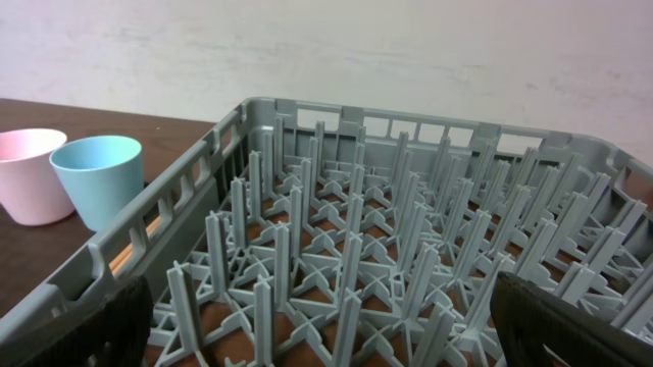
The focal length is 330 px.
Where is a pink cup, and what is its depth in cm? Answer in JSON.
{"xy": [35, 200], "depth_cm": 32.3}
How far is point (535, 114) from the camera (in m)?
0.56
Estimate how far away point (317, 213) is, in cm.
38.2
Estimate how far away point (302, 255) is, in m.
0.32
